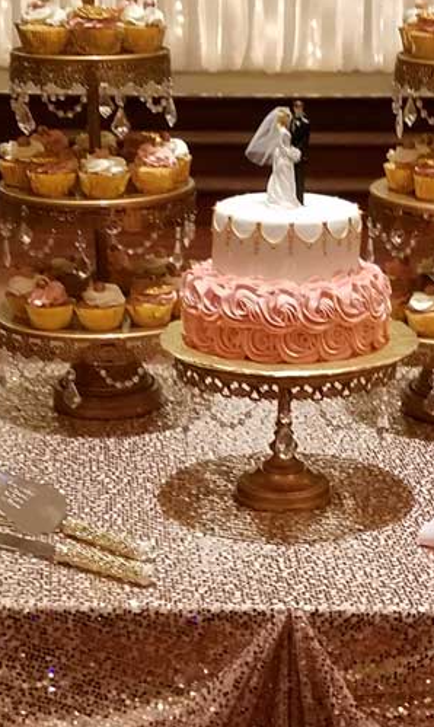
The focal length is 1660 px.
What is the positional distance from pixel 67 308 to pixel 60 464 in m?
0.29

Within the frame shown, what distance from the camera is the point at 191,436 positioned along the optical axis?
2338 millimetres

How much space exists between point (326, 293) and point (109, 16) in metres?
0.72

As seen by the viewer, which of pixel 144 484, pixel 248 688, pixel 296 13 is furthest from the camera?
pixel 296 13

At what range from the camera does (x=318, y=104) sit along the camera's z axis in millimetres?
7838

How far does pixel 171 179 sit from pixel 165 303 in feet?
0.59

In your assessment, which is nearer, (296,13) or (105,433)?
(105,433)

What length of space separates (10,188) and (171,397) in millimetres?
385

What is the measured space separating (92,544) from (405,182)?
0.79 m

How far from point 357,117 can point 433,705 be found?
6327 millimetres

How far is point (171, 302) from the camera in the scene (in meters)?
2.45

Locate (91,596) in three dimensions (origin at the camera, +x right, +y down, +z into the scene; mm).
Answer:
(-140, 258, 1831)

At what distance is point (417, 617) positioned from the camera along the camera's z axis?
1784 mm

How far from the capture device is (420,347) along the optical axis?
230cm

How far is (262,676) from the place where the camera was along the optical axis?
179 centimetres

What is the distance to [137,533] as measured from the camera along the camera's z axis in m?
1.99

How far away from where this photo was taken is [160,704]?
71.8 inches

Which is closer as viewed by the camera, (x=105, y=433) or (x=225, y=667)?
(x=225, y=667)

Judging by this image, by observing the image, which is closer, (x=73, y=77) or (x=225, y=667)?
(x=225, y=667)

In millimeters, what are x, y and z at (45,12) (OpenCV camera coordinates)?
(-245, -503, 2454)

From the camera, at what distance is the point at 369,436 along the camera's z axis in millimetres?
2347

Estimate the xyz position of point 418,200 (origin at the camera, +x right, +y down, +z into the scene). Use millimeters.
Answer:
(289, -233, 2386)

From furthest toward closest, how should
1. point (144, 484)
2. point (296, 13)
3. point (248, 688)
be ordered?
point (296, 13) → point (144, 484) → point (248, 688)
